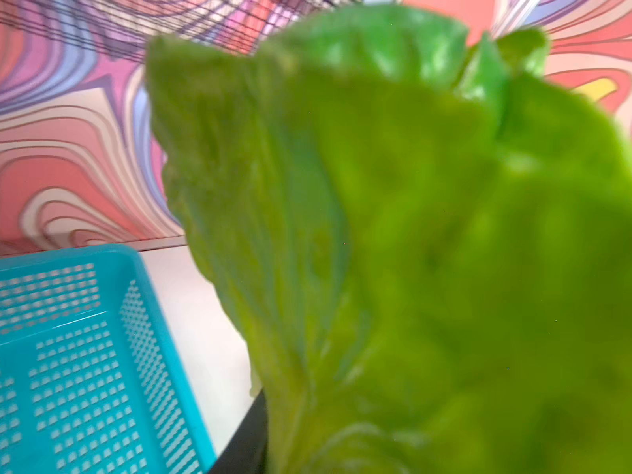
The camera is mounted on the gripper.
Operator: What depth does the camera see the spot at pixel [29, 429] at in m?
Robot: 0.323
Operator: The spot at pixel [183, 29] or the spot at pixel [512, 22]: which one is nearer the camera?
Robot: spot at pixel [183, 29]
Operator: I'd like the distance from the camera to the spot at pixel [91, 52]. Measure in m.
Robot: 0.324
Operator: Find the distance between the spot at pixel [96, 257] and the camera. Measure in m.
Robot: 0.369
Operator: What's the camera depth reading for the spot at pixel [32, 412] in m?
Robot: 0.332
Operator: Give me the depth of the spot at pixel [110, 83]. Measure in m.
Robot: 0.352
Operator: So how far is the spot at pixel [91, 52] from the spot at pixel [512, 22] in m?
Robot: 0.701
